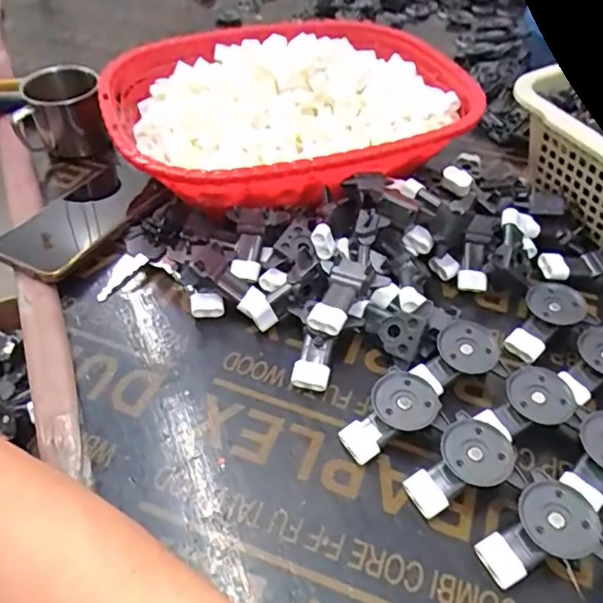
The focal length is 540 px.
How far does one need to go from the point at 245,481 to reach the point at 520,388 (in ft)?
0.640

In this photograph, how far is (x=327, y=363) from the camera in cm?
39.4

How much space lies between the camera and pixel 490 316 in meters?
0.460

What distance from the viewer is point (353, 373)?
405 mm

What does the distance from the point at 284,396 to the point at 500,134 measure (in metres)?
0.435

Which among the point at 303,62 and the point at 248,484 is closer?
the point at 248,484

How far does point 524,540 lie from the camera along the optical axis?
315mm

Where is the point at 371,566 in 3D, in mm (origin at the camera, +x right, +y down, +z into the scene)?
(41, 154, 315)

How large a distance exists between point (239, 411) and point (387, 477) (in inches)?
4.32

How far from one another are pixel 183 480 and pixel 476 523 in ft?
0.609

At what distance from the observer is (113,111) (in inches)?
19.44

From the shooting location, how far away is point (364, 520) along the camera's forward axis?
13.08 inches

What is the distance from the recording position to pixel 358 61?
0.566m

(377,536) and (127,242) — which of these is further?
(127,242)

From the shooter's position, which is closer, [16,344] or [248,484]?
[248,484]

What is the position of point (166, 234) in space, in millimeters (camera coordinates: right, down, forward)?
(-119, -60, 479)

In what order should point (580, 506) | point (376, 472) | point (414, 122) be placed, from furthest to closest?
point (414, 122)
point (376, 472)
point (580, 506)

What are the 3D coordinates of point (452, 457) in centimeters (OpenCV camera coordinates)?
(9.3, 9.6, 33.4)

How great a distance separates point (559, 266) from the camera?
18.15 inches

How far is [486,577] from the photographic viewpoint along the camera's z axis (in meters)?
0.314

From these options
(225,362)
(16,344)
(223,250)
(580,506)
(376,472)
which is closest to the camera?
(580,506)

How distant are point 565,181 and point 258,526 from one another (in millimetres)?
400

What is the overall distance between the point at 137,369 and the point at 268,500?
5.54 inches
